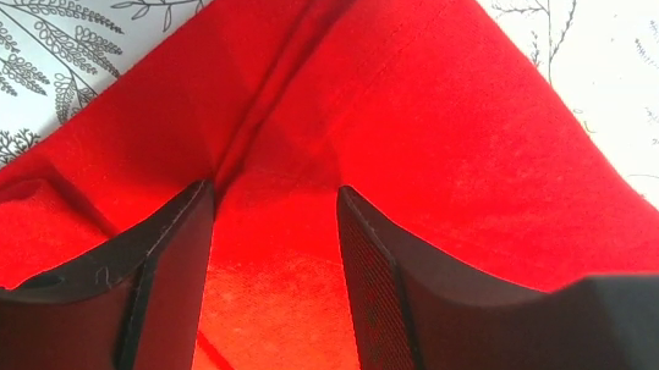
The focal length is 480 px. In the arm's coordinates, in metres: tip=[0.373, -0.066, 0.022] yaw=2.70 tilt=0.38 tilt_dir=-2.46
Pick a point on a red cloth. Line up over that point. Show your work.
Red cloth: at (349, 65)
Where the gripper would land: (269, 188)
Gap right in the picture: about 0.022 m
Gap up in the picture: about 0.040 m
Picture right, in the arm's axes = (cos(yaw), sin(yaw)) = (cos(2.70), sin(2.70)) = (-0.904, 0.427)
Picture up, in the arm's axes = (-sin(yaw), cos(yaw)) = (-0.427, -0.904)
Move = gap right * picture right + gap up * picture up = 0.022 * (-0.904, 0.427) + 0.040 * (-0.427, -0.904) = (-0.037, -0.027) m
Target = tip + move = (0.373, -0.066) + (-0.037, -0.027) = (0.336, -0.093) m
Length of the move = sqrt((-0.037)^2 + (-0.027)^2) = 0.046 m
Lined up to begin with (within 0.02 m)? 0.046 >= 0.02, so no
